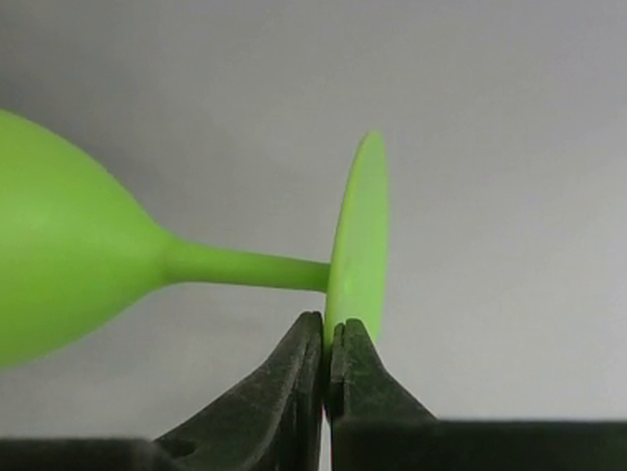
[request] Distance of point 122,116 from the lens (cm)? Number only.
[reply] 44.2
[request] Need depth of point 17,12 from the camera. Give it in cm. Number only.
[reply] 52.4
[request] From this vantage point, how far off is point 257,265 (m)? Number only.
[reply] 0.166
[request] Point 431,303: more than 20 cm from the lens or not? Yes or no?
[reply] yes
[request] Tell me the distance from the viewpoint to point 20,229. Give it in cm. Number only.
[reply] 15.6
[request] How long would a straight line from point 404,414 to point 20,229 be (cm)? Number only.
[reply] 11.0
